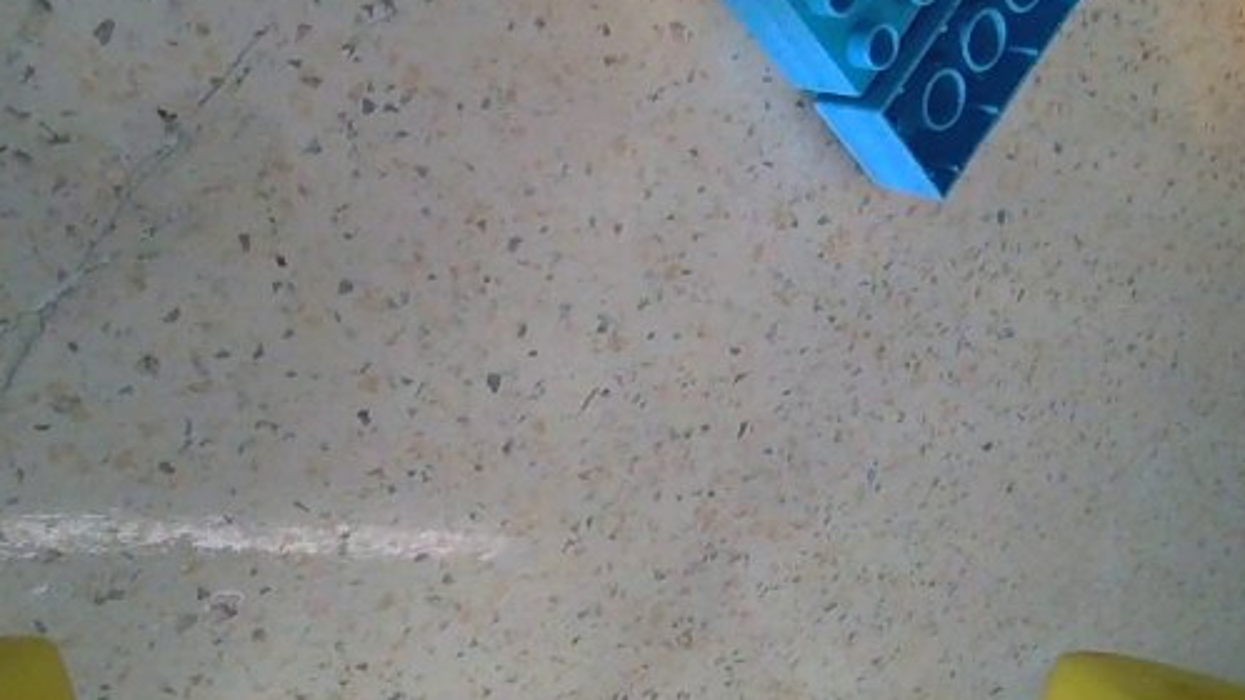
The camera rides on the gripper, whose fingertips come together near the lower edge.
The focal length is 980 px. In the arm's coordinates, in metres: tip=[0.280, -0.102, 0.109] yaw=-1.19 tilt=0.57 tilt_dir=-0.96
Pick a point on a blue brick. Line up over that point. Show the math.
Blue brick: at (941, 11)
Going straight down, the gripper lands at: (260, 372)
Gap right in the picture ≈ 0.138 m
Gap up in the picture ≈ 0.059 m
Picture right, in the arm's axes = (cos(yaw), sin(yaw)) = (cos(-1.19), sin(-1.19)) = (0.372, -0.928)
Picture up, in the arm's axes = (-sin(yaw), cos(yaw)) = (0.928, 0.372)
Move = gap right × picture right + gap up × picture up = 0.138 × (0.372, -0.928) + 0.059 × (0.928, 0.372) = (0.106, -0.106) m
New position = tip + move = (0.280, -0.102) + (0.106, -0.106) = (0.386, -0.208) m
Distance to move = √(0.106² + (-0.106)²) = 0.150 m
Lined up before the move (within 0.02 m)? 0.150 ≥ 0.02, so no
